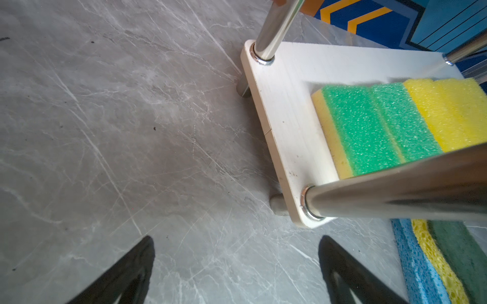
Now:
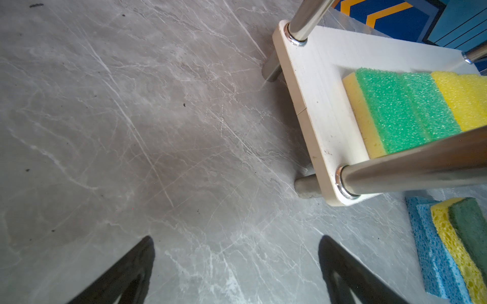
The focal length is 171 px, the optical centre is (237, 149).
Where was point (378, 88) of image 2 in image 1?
[345, 104]
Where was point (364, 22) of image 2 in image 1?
[345, 28]
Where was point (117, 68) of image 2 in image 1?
[85, 96]
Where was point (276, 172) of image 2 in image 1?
[250, 190]
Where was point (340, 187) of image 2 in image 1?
[305, 209]
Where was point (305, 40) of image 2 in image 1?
[272, 59]
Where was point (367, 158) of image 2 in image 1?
[335, 176]
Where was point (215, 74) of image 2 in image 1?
[187, 94]
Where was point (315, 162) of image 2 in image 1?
[282, 184]
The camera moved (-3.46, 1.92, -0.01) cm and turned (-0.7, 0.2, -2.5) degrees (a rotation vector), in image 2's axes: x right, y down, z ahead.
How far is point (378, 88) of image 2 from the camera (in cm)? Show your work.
Match in image 1: (345, 104)
Lens distortion: small
Corrected for the turn = (345, 104) rotated by (0.7, -0.2, 2.5) degrees = (346, 107)
Parallax in x = 346 − 378 = -32 px
Pixels from centre = 346 − 237 = 109 px
Depth = (focal length × move right − pixels from centre × move ahead) ÷ parallax = (171 × (-3.46) − 109 × (-0.01)) ÷ (-32) = (-591.66 − (-1.09)) ÷ (-32) = -590.57 ÷ (-32) = 18.5 cm
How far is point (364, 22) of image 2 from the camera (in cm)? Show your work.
Match in image 1: (345, 28)
Lens distortion: small, but non-square pixels can throw off triangulation
Estimated depth ≈ 42.9 cm
